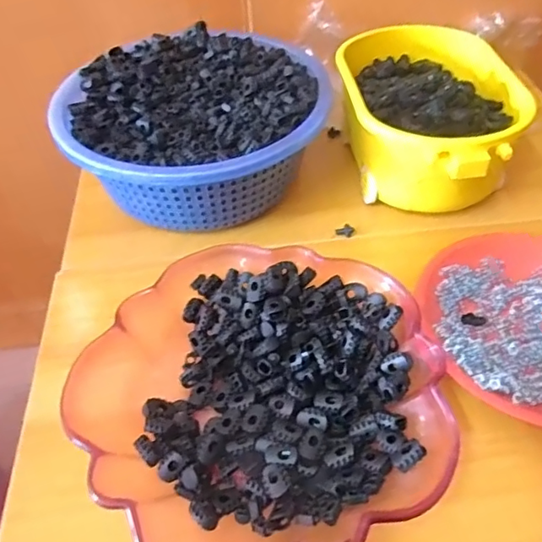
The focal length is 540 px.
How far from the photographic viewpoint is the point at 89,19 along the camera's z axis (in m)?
0.72

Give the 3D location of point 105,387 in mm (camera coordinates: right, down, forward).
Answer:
(-120, 84, 392)

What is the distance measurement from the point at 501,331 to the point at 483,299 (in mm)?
38

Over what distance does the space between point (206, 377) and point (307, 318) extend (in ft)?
0.30

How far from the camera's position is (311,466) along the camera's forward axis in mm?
365

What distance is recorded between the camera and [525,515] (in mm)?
384

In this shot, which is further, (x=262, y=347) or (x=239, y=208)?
(x=239, y=208)

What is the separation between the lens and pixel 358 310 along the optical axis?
1.395 ft

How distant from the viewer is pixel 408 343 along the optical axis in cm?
39.4

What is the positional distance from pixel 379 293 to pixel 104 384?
0.717 feet

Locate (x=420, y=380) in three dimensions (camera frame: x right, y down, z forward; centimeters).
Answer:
(10.4, 7.7, 37.8)

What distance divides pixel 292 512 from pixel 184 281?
0.641ft

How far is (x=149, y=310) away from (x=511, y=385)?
0.28m

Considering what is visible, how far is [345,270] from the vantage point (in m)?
0.44

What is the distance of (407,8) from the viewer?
2.472ft

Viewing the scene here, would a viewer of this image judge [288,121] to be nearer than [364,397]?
No

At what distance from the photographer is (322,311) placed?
422 mm

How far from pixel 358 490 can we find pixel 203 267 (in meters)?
0.21

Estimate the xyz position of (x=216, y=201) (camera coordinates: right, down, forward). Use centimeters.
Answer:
(-5.1, -6.5, 50.4)

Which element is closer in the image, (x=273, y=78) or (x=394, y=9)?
(x=273, y=78)

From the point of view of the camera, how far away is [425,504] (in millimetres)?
308

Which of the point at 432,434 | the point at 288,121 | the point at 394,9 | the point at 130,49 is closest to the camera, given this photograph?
the point at 432,434

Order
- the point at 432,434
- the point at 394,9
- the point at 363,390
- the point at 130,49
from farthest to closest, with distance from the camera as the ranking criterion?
the point at 394,9
the point at 130,49
the point at 363,390
the point at 432,434
